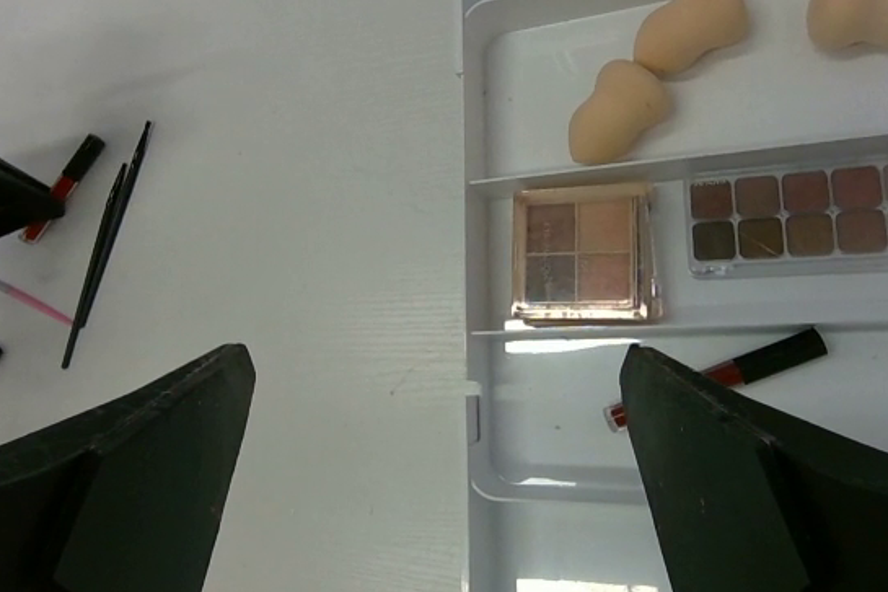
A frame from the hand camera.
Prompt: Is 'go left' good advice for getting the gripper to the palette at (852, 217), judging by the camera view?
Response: no

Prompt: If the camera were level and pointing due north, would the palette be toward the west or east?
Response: east

